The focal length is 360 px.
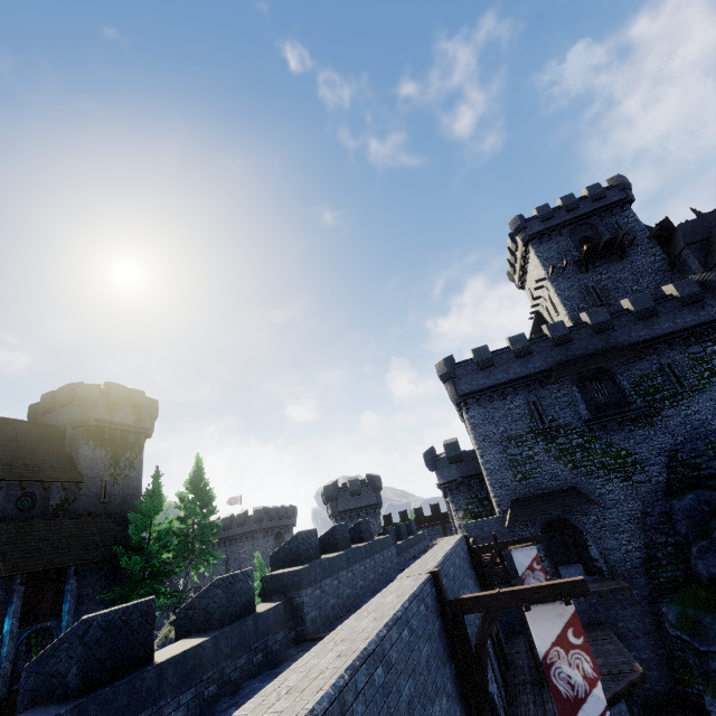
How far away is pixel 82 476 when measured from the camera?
28766 millimetres

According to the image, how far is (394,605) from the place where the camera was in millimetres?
6492

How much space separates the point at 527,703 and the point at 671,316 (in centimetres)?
2628

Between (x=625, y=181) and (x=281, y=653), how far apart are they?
155 ft

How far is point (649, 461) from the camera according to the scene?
24281mm

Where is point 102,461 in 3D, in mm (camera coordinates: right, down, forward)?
(-22091, 8943, 30938)

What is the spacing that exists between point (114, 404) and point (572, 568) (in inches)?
1606

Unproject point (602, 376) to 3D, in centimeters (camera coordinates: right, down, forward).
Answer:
(1860, 140, 2723)

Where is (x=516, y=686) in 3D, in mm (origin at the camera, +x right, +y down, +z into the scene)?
(7655, 15879, 17312)

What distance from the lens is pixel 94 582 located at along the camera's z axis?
2469 centimetres

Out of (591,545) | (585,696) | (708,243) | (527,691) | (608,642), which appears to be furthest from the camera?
(708,243)

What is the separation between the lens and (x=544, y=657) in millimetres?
8094

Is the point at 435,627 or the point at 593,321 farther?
the point at 593,321

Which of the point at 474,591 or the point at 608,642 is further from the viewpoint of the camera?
the point at 608,642

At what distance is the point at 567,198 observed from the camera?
123ft

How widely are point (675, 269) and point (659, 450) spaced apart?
742 inches

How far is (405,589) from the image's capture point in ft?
25.4

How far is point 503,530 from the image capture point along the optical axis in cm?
2575

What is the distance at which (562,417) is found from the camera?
2697cm

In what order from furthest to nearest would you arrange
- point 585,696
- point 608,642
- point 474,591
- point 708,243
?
point 708,243
point 608,642
point 474,591
point 585,696

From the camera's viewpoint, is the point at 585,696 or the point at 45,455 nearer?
the point at 585,696

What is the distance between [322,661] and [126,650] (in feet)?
12.5

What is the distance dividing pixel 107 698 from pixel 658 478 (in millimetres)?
30236
